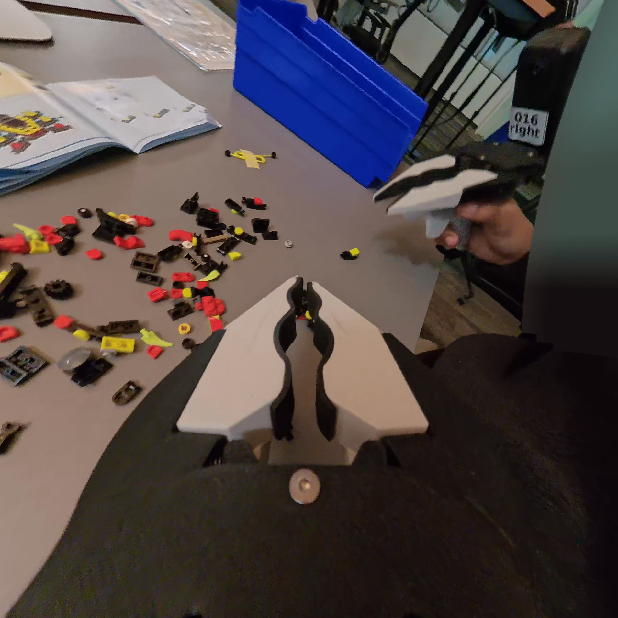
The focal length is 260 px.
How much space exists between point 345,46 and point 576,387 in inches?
23.90

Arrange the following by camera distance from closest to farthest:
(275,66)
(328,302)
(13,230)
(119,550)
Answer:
(119,550) < (328,302) < (13,230) < (275,66)

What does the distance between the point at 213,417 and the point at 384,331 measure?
235 millimetres

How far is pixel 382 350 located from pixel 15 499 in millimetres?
177

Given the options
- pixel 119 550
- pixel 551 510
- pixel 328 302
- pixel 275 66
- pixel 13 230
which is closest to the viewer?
pixel 119 550

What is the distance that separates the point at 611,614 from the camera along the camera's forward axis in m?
0.114

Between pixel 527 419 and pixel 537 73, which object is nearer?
pixel 527 419

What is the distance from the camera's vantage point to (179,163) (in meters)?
0.274

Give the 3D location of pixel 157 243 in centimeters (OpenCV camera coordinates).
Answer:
(-12.6, -5.4, 21.7)

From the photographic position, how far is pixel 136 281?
19.3 cm

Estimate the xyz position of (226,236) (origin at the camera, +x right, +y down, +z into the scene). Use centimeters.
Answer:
(-7.7, -6.8, 24.6)

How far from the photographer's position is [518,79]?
0.761ft

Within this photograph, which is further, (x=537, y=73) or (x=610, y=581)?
(x=537, y=73)

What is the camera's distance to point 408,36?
13.715 feet

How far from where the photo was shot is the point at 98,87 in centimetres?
27.6

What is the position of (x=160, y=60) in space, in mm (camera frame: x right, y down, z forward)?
(-205, -342, 361)

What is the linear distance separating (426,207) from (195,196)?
21.2 cm

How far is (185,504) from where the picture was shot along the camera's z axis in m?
0.048

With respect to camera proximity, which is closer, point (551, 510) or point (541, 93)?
point (551, 510)

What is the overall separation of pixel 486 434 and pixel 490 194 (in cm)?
20.5

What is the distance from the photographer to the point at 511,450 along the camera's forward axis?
17.0cm

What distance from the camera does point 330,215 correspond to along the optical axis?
0.344 metres

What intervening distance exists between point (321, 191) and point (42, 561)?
395 millimetres
